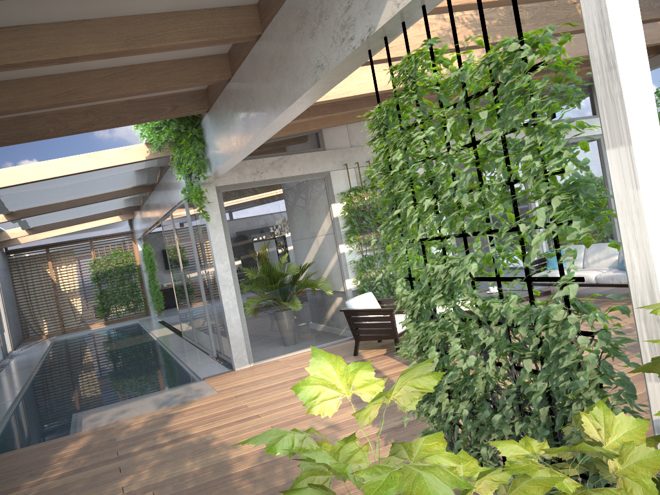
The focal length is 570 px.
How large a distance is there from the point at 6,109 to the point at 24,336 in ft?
56.1

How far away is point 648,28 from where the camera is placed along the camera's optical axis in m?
8.60

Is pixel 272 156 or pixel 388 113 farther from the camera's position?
pixel 272 156

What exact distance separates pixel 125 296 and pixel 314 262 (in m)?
13.5

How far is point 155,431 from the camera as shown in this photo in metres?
5.90

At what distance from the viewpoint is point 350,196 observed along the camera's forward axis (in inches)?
349

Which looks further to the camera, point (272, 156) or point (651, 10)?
point (272, 156)

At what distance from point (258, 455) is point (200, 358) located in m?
5.53

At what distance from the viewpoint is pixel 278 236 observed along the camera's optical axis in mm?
8596

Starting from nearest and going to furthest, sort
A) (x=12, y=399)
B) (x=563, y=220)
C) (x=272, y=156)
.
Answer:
(x=563, y=220), (x=272, y=156), (x=12, y=399)

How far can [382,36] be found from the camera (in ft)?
10.5

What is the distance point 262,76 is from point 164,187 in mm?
7139

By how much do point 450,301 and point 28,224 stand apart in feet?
48.0

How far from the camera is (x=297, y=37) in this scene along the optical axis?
4.06m

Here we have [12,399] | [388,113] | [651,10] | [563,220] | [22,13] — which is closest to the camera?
[563,220]

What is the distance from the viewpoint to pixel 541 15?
19.9 ft

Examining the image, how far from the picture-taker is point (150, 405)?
7104 millimetres

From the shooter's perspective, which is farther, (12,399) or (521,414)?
(12,399)

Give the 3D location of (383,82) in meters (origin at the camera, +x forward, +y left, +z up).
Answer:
(6.80, -0.63, 1.96)

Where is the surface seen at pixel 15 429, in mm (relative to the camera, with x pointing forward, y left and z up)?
(7472, 4107, -2380)

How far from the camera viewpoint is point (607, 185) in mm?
11226

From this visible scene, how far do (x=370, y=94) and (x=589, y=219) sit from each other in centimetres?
497

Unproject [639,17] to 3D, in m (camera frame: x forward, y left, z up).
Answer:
(1.88, -1.02, 0.76)
